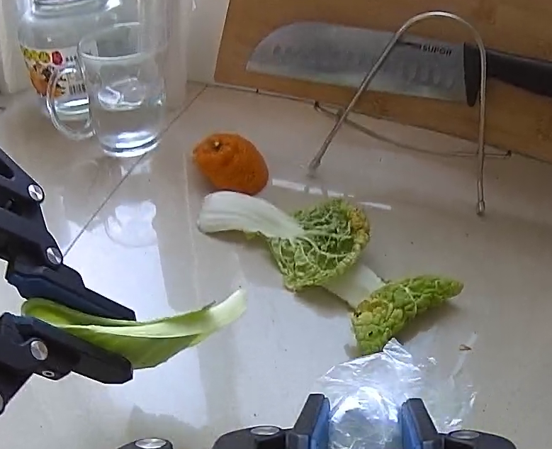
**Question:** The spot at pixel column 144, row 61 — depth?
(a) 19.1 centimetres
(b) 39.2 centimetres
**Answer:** (b) 39.2 centimetres

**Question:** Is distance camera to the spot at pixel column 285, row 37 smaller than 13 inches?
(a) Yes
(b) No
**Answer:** (b) No

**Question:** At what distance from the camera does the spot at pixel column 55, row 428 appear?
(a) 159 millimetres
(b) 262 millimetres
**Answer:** (b) 262 millimetres

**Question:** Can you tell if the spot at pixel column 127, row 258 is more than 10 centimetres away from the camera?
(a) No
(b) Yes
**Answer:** (b) Yes

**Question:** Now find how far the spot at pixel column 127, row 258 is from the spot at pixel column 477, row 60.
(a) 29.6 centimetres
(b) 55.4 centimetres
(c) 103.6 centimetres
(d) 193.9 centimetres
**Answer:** (a) 29.6 centimetres

